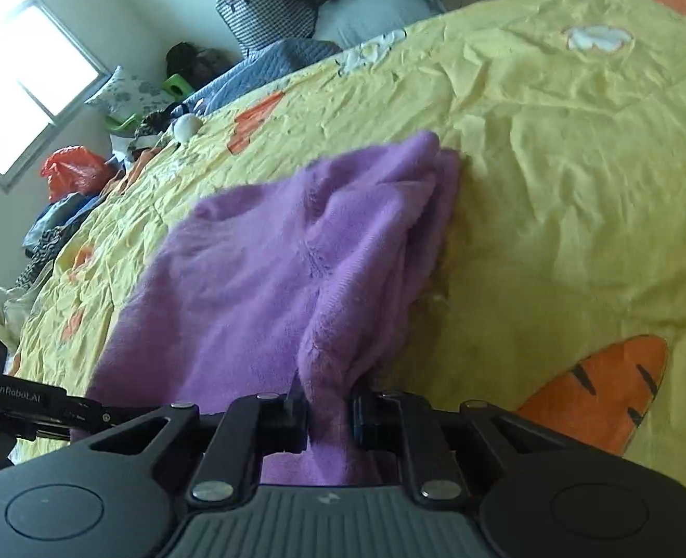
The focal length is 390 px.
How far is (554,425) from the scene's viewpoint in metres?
0.116

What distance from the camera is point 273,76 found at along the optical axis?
79.3 cm

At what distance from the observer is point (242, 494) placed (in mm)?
54

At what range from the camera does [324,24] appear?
5.031 ft

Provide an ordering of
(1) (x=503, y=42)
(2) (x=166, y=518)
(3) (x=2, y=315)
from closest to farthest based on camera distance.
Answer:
1. (2) (x=166, y=518)
2. (1) (x=503, y=42)
3. (3) (x=2, y=315)

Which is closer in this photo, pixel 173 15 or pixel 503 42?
pixel 503 42

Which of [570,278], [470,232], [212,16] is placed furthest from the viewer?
[212,16]

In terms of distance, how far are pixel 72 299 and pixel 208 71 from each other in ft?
7.708

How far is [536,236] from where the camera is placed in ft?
0.548

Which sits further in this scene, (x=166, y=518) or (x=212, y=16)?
(x=212, y=16)

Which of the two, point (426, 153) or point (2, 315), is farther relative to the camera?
point (2, 315)

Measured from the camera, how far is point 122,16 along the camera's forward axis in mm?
2082

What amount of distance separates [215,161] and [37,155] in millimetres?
2155

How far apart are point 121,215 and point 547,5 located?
28.52 inches

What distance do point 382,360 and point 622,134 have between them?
0.604 feet

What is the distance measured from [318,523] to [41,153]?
102.56 inches

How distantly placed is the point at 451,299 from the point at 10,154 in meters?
2.577

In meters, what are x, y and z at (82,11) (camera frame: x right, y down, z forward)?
(-1.844, -1.946, 1.814)

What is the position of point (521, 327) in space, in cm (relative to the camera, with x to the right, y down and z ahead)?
(7.3, 1.9, 14.7)

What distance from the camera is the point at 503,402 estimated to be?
0.133 meters

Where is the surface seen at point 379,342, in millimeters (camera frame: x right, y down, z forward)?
(13, 23, 142)

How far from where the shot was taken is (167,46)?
241.2cm

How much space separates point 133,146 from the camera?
0.836m
